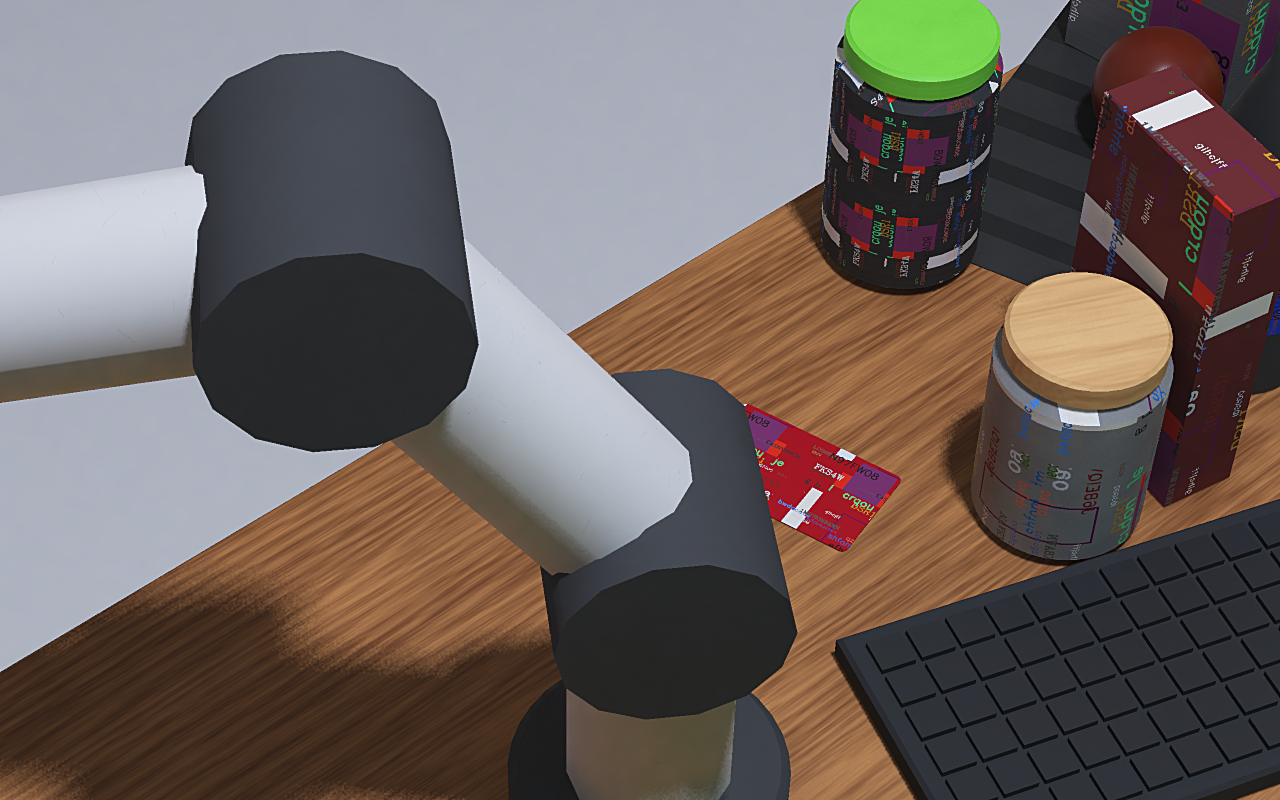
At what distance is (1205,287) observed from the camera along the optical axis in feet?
3.77

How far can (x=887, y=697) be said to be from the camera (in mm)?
1150

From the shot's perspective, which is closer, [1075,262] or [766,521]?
[766,521]

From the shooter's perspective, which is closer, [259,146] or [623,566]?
[259,146]

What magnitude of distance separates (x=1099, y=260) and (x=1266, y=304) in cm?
8.1

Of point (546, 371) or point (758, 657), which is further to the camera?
point (758, 657)

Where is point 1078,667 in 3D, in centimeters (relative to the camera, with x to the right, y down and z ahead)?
(18.7, 11.4, 115.9)

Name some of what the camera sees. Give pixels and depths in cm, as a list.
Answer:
- jar [1072,415]: 115.0 cm

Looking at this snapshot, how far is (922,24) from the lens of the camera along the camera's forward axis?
4.145ft

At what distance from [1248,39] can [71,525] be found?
1.21 meters

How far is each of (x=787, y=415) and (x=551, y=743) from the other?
24.4 centimetres

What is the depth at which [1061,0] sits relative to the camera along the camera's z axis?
9.120ft

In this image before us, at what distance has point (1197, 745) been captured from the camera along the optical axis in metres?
1.13

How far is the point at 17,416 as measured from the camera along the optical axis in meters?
2.36

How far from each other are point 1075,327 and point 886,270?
177mm

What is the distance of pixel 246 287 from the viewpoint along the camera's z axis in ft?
2.66

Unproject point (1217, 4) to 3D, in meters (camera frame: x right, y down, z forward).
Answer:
(0.294, -0.201, 1.383)

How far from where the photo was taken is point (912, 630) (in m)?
1.17
